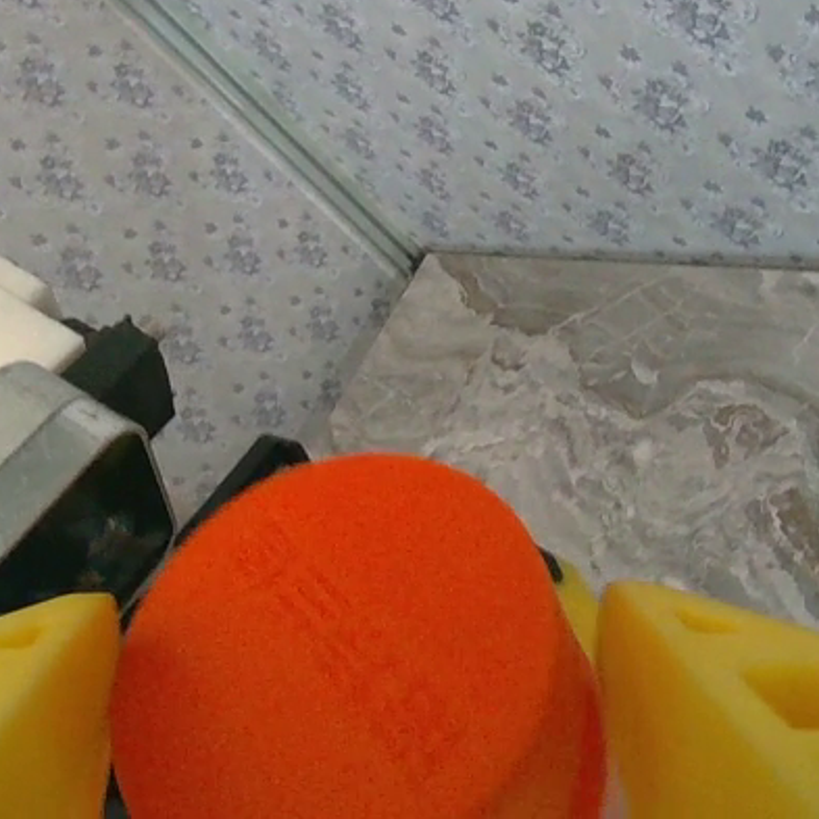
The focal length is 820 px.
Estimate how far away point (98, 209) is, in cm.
78.2
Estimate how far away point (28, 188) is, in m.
0.743
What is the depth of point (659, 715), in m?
0.077
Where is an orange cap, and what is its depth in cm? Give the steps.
Position in the image: (355, 651)
Endpoints: (126, 636), (572, 636)
Apparent size = 572 - 126 = 446 px
True size: about 4.7 cm
Depth = focal length * true size / apparent size = 820 * 4.7 / 446 = 8.6 cm
